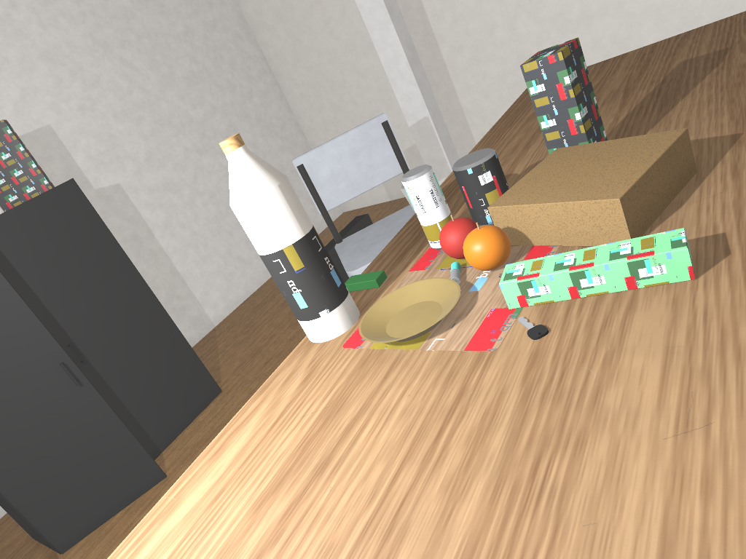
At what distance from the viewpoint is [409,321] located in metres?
0.732

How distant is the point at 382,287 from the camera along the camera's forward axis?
34.47 inches

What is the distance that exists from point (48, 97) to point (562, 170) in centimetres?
297.6

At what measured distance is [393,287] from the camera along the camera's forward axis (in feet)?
2.812

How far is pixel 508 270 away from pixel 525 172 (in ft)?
1.497

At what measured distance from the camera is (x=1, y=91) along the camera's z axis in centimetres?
269.5

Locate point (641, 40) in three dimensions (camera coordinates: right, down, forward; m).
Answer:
(1.381, -1.232, 2.799)

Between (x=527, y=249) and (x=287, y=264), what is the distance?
33.8 centimetres

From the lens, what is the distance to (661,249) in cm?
55.6

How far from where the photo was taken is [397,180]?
4.080 metres

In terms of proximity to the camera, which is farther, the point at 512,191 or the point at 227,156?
the point at 512,191

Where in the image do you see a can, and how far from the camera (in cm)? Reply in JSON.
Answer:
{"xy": [480, 183], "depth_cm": 86.3}

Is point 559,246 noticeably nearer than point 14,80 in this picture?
Yes

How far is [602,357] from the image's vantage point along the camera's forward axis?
516 millimetres

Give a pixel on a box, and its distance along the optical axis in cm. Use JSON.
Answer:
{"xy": [599, 270], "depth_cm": 58.5}

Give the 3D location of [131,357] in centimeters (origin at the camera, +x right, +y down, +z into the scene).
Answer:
(-102.9, 33.1, 231.8)

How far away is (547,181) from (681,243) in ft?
0.838

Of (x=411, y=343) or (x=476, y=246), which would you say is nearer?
(x=411, y=343)

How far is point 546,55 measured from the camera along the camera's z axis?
814 mm
